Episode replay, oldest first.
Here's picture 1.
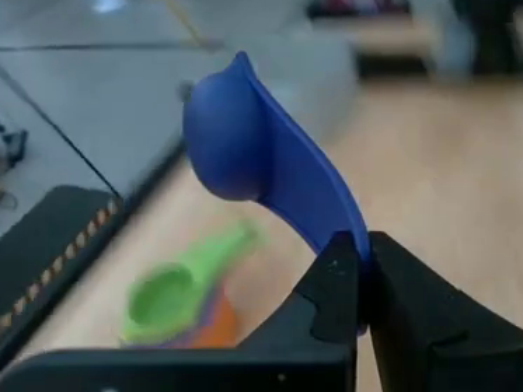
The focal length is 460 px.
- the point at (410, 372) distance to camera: 68 millimetres.
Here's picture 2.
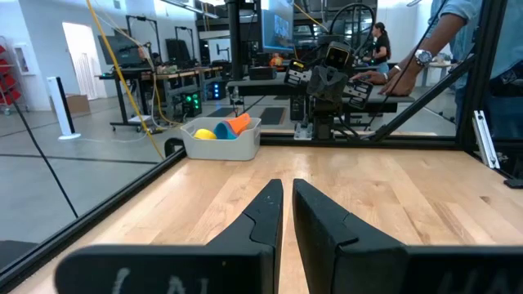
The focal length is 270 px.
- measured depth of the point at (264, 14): 1033 millimetres.
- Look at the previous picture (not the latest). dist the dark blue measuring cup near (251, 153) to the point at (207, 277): 252 millimetres.
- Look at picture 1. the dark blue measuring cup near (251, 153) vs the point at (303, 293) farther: The dark blue measuring cup near (251, 153).
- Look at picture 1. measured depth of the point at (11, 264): 1987 millimetres.
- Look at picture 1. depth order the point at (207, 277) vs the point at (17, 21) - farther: The point at (17, 21).
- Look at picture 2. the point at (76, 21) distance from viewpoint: 5156 millimetres.
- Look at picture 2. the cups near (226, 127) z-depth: 687 millimetres.
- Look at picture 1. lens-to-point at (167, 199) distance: 579 millimetres.
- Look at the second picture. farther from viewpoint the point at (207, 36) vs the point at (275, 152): The point at (207, 36).
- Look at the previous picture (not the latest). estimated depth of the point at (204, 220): 529 millimetres.
